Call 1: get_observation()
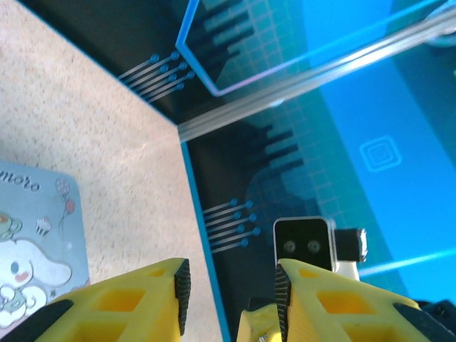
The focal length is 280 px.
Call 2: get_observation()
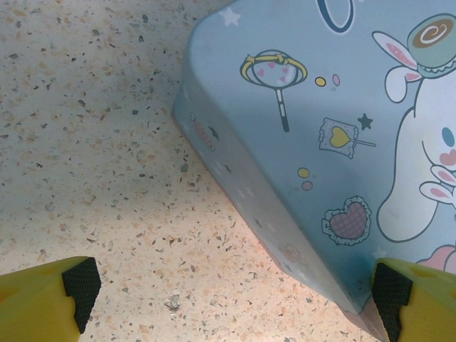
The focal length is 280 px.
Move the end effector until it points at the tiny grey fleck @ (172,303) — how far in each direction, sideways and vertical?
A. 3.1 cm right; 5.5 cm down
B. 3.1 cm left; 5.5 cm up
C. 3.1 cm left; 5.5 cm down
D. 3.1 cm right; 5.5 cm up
C.
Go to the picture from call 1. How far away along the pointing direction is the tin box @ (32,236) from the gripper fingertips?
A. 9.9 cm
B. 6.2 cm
A.
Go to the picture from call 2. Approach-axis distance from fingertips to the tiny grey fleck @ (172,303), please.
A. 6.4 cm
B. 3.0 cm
B.
